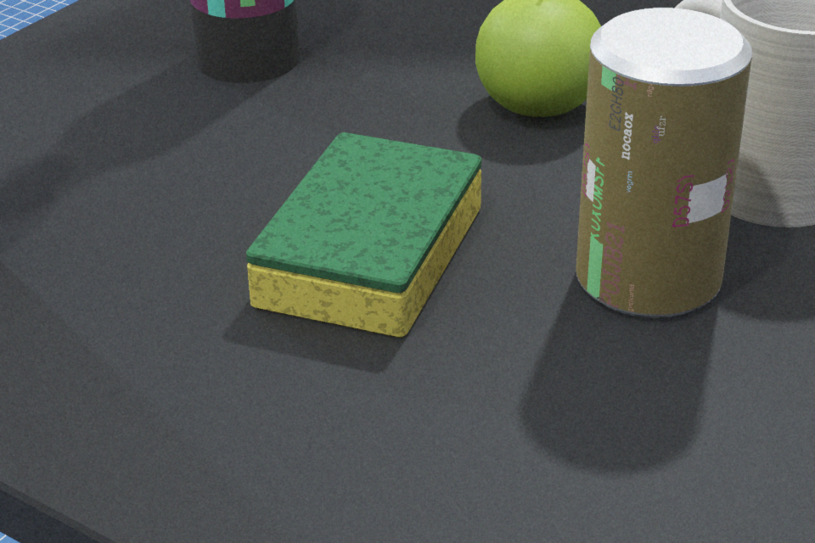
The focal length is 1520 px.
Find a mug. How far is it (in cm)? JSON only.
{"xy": [774, 109], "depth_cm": 69.7}
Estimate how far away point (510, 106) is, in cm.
80.5
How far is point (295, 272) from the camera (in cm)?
65.8
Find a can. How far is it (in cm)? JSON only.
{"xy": [660, 159], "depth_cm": 62.1}
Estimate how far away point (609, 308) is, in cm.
67.7
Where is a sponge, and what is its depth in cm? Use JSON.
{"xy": [366, 234], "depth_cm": 67.3}
